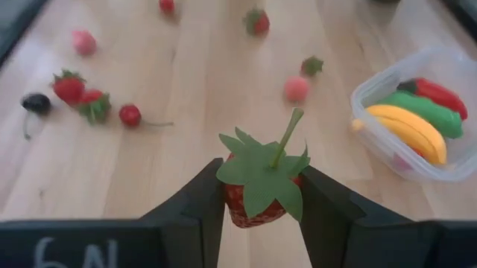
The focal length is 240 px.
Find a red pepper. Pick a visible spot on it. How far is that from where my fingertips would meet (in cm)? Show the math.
Where the fingertips would meet: pixel (260, 174), depth: about 10.9 cm
Red pepper: pixel (440, 94), depth: about 29.0 cm
Forward = object depth - fingertip depth = 29.0 - 10.9 = 18.1 cm
Right of the fingertips: about 23.7 cm
Down from the fingertips: about -6.7 cm
Straight-line distance = sqrt(forward^2 + right^2 + down^2) = sqrt(18.1^2 + 23.7^2 + (-6.7)^2) = 30.6 cm
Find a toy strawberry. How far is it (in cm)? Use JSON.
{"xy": [256, 202], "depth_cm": 7.9}
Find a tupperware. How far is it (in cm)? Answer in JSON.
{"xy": [360, 94], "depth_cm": 25.6}
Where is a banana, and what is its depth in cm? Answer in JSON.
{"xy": [406, 130], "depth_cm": 25.6}
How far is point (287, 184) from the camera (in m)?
0.083
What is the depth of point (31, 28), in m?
0.384
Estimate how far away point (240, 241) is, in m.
0.223
